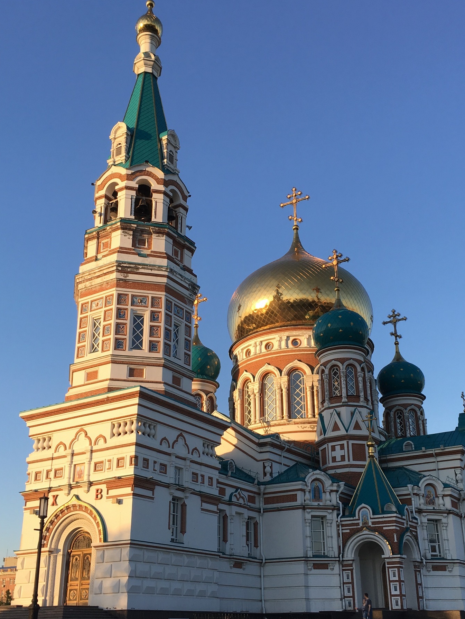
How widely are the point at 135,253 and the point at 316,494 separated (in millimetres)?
11212

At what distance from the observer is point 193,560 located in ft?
71.0

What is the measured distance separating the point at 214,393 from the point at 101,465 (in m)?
13.9

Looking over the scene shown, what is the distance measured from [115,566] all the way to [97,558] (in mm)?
763

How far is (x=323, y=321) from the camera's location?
3146 centimetres

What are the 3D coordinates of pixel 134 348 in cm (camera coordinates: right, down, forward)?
(-318, 127, 2332)

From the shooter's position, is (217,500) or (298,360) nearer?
(217,500)

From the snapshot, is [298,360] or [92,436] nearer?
[92,436]

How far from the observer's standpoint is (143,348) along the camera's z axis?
23332 millimetres

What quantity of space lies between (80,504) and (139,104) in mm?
15156

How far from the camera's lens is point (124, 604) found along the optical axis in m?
19.0

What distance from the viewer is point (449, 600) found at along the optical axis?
2548cm

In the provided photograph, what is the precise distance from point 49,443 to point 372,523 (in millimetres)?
11479

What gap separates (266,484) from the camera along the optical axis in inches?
1081

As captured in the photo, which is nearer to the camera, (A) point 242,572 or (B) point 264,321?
(A) point 242,572

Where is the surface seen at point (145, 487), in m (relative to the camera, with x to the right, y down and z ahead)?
(-2.53, 5.17, 20.57)

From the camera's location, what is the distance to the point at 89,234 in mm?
25579

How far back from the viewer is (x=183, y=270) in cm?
2553

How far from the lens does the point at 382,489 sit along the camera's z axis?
2582cm

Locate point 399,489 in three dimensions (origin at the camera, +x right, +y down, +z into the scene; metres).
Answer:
(6.50, 7.04, 27.46)

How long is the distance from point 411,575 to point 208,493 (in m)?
8.53
